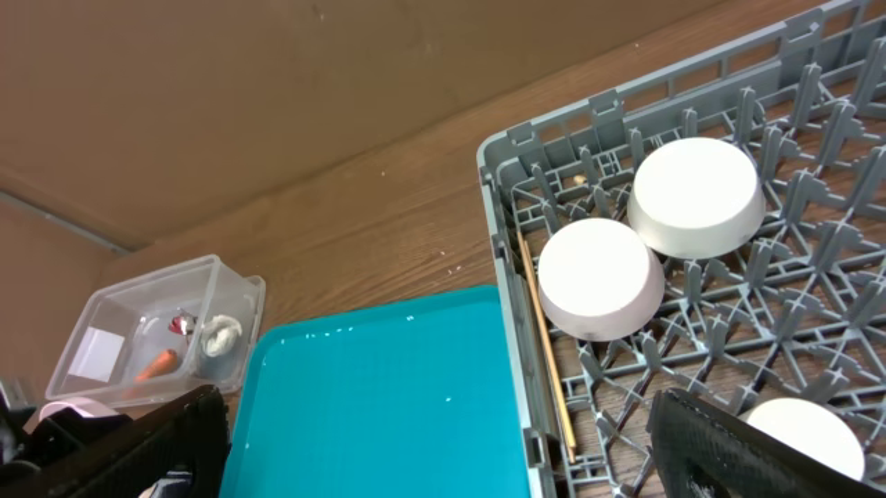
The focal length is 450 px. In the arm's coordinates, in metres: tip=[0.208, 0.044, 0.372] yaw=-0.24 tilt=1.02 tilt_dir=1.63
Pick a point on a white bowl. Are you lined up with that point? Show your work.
White bowl: pixel (697, 206)
Spot straight below the gripper: (622, 484)
Error right in the image ≈ 0.108 m
Error up in the image ≈ 0.211 m
Image right, in the arm's axes = (cos(yaw), sin(yaw)) = (cos(-0.24), sin(-0.24)) = (0.971, -0.238)
Image up, in the arm's axes = (-sin(yaw), cos(yaw)) = (0.238, 0.971)
Move = error right × image right + error up × image up = 0.108 × (0.971, -0.238) + 0.211 × (0.238, 0.971) = (0.155, 0.179) m
Goal = tip + move = (0.208, 0.044) + (0.155, 0.179) = (0.363, 0.223) m
Length of the move = √(0.155² + 0.179²) = 0.237 m
Lined up (within 0.02 m)? 0.237 ≥ 0.02, so no
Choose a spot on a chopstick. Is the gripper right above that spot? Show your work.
Chopstick: pixel (523, 248)
Spot straight below the gripper: (622, 484)
Error right in the image ≈ -0.064 m
Error up in the image ≈ 0.247 m
Image right, in the arm's axes = (cos(yaw), sin(yaw)) = (cos(-0.24), sin(-0.24)) = (0.971, -0.238)
Image up, in the arm's axes = (-sin(yaw), cos(yaw)) = (0.238, 0.971)
Move = error right × image right + error up × image up = -0.064 × (0.971, -0.238) + 0.247 × (0.238, 0.971) = (-0.003, 0.255) m
Goal = tip + move = (0.208, 0.044) + (-0.003, 0.255) = (0.205, 0.299) m
Length of the move = √((-0.003)² + 0.255²) = 0.255 m
Lined up (within 0.02 m)? 0.255 ≥ 0.02, so no
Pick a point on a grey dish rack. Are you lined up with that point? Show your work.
Grey dish rack: pixel (764, 332)
Spot straight below the gripper: (622, 484)
Error right in the image ≈ 0.140 m
Error up in the image ≈ 0.115 m
Image right, in the arm's axes = (cos(yaw), sin(yaw)) = (cos(-0.24), sin(-0.24)) = (0.971, -0.238)
Image up, in the arm's axes = (-sin(yaw), cos(yaw)) = (0.238, 0.971)
Move = error right × image right + error up × image up = 0.140 × (0.971, -0.238) + 0.115 × (0.238, 0.971) = (0.163, 0.078) m
Goal = tip + move = (0.208, 0.044) + (0.163, 0.078) = (0.371, 0.122) m
Length of the move = √(0.163² + 0.078²) = 0.181 m
Lined up (within 0.02 m)? 0.181 ≥ 0.02, so no
